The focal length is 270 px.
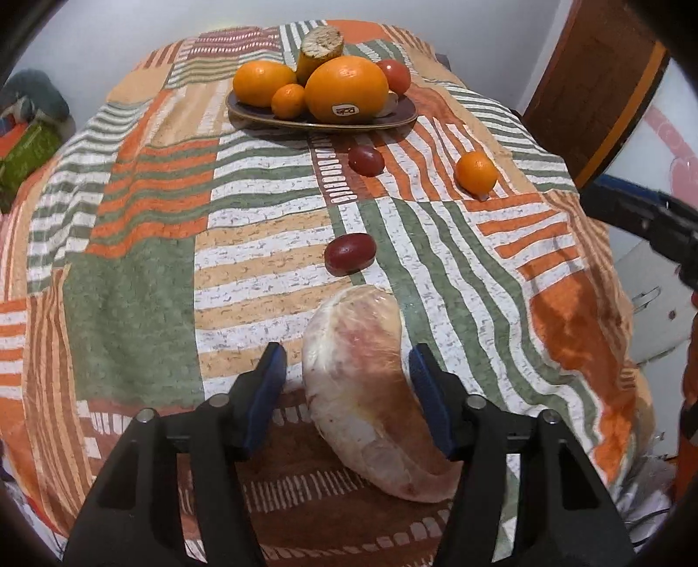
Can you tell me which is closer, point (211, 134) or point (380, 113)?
point (211, 134)

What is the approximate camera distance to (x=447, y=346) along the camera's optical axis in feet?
0.404

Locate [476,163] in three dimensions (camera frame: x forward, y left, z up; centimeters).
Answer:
(18.4, -10.1, 9.4)

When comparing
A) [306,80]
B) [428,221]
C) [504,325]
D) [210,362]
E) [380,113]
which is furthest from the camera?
[380,113]

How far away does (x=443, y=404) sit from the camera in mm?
74

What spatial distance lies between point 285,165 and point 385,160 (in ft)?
0.254

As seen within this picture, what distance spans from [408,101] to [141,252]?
288mm

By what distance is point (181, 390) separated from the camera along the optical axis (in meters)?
0.098

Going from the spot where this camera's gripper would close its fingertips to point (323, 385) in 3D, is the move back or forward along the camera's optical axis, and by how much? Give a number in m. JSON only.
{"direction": "back", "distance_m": 0.036}

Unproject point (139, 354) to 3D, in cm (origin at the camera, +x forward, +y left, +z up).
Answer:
(10.1, 10.6, -3.7)

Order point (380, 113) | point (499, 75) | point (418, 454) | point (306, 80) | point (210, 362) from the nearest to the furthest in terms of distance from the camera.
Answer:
point (418, 454) < point (210, 362) < point (306, 80) < point (380, 113) < point (499, 75)

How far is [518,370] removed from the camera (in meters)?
0.124

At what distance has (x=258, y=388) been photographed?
8.1 centimetres

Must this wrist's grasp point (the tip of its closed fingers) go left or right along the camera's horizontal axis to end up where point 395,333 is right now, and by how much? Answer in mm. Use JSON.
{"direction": "right", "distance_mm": 20}

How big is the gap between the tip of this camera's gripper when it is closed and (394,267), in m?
0.051

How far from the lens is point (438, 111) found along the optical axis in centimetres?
24.7

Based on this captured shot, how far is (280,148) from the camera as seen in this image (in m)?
0.189

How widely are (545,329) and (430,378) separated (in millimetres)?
116

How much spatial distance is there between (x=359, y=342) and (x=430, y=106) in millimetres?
278

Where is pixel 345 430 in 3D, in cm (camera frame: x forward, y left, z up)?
(8.6, 0.2, -5.3)

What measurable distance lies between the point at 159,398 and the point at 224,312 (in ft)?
0.181

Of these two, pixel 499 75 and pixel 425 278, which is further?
pixel 499 75

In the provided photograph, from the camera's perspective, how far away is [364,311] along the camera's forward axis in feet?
0.379

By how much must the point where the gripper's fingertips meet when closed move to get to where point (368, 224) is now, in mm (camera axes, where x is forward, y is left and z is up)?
(29, -12, 69)

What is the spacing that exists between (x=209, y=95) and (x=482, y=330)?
380 millimetres

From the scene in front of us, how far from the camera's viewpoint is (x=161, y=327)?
0.110 m

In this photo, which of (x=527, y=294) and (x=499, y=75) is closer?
(x=527, y=294)
